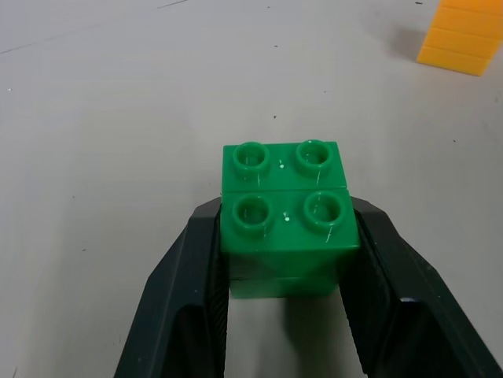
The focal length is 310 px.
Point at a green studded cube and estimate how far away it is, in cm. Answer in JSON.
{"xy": [288, 232], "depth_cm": 7.4}
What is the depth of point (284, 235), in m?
0.073
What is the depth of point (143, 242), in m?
0.106
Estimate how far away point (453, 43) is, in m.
0.142
